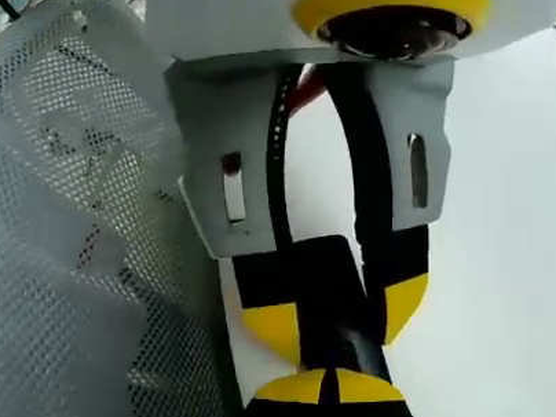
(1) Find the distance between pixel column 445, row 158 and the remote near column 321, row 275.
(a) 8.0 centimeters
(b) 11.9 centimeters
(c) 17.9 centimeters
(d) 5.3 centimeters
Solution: (a) 8.0 centimeters
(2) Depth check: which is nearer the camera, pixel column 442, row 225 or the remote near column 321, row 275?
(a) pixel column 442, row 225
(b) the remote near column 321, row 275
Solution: (b) the remote near column 321, row 275
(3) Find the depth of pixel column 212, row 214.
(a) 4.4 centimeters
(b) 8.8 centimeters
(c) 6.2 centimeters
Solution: (b) 8.8 centimeters
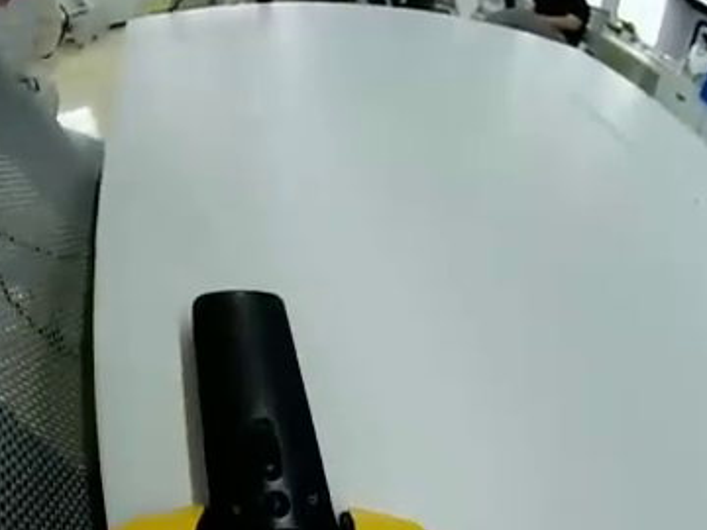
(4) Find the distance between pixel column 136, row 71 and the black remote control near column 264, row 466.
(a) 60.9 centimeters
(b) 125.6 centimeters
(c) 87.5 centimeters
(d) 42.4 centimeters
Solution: (d) 42.4 centimeters
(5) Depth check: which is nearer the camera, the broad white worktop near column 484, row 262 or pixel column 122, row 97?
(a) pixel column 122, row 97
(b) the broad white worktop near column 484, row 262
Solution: (b) the broad white worktop near column 484, row 262
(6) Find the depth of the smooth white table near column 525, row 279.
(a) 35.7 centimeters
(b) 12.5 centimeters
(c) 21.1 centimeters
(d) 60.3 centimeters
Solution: (c) 21.1 centimeters
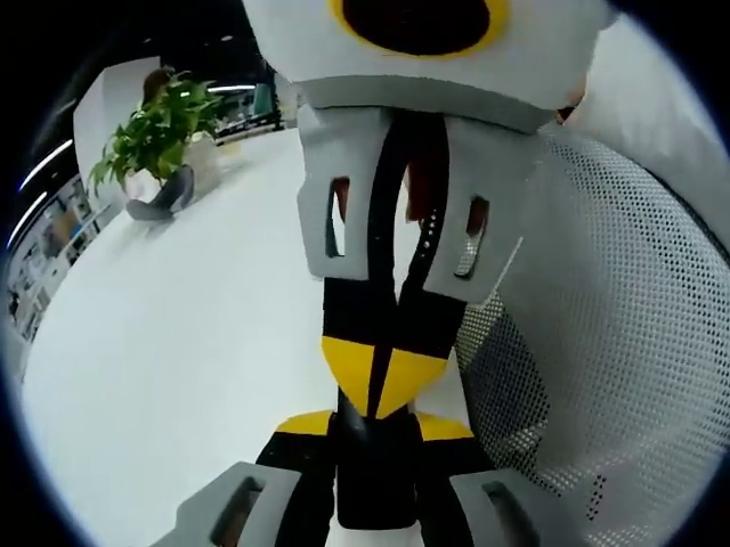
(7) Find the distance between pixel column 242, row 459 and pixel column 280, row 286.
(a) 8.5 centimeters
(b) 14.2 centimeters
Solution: (b) 14.2 centimeters
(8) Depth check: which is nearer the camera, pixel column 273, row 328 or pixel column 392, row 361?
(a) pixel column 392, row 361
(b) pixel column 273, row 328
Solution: (a) pixel column 392, row 361
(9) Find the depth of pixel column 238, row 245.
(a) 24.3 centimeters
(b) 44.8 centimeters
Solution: (a) 24.3 centimeters
